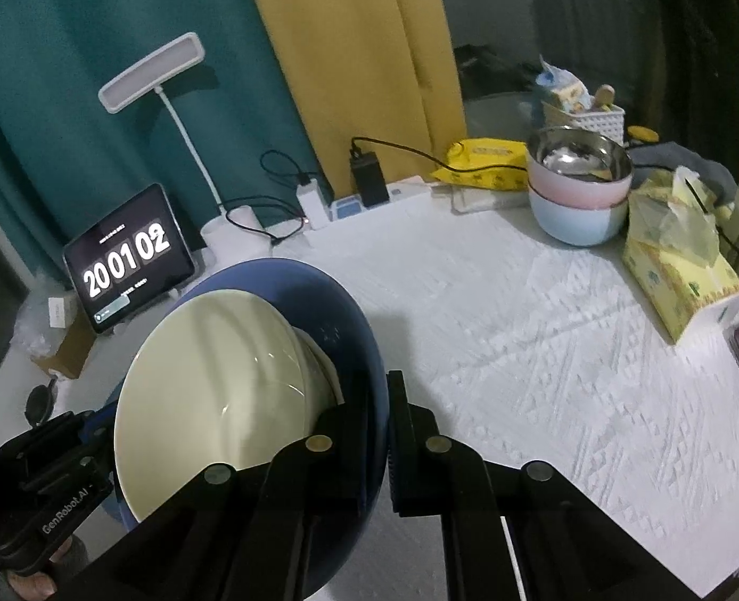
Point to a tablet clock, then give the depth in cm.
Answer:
[128,259], 43.8 cm

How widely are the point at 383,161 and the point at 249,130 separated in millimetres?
208

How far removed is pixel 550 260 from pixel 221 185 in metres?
0.462

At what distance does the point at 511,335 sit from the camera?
267mm

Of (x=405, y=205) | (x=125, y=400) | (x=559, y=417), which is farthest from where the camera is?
(x=405, y=205)

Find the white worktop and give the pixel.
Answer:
(538,328)

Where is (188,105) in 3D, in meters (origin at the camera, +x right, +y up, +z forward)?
(-0.256, 0.270, 0.348)

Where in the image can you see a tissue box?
(681, 269)

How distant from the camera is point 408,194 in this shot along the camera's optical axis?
438 millimetres

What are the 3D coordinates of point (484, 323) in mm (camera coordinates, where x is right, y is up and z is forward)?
(105, -21, 286)

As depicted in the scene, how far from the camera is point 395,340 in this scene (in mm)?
304

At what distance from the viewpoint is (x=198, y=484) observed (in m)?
0.063

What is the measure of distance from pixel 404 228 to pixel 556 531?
0.403m

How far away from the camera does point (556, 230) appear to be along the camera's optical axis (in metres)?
0.297

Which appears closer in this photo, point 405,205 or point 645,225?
point 645,225

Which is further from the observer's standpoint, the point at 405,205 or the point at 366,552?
the point at 405,205

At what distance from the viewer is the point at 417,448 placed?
0.265 feet

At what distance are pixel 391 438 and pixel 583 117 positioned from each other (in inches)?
17.01

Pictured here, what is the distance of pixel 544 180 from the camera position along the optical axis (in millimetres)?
263

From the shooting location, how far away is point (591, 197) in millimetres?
236
